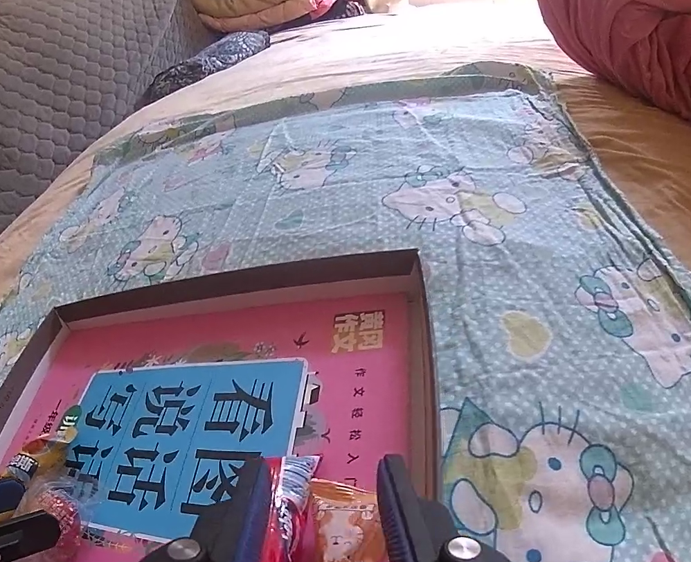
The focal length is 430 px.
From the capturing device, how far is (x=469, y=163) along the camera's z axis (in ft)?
1.264

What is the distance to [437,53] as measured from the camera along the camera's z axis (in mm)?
724

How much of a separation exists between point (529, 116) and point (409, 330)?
358mm

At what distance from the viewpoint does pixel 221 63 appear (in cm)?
110.2

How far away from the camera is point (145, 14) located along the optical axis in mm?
1101

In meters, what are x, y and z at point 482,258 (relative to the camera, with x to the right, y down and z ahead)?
(0.093, -0.018, 0.279)

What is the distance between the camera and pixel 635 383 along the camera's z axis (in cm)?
18.5

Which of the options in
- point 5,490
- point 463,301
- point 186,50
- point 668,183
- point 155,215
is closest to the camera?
point 5,490

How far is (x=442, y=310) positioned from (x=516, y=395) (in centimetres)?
7.3

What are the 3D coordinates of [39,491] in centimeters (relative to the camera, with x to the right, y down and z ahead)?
(-15.8, 10.0, 15.6)

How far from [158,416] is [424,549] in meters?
0.200

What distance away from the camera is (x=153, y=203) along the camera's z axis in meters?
0.468

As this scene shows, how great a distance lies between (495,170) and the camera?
0.370m

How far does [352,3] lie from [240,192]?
1635 millimetres

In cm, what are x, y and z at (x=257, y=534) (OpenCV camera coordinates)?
(-1.9, 5.4, 7.8)

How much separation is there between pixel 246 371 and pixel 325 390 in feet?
0.172

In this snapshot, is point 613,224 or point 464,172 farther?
point 464,172

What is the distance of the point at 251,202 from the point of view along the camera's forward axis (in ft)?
1.328

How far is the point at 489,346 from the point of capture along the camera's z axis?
0.224 meters

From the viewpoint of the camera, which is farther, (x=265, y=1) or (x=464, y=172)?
(x=265, y=1)

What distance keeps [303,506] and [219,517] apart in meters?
0.069

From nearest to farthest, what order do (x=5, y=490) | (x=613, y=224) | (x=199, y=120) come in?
(x=5, y=490) < (x=613, y=224) < (x=199, y=120)

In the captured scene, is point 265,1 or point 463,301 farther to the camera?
point 265,1
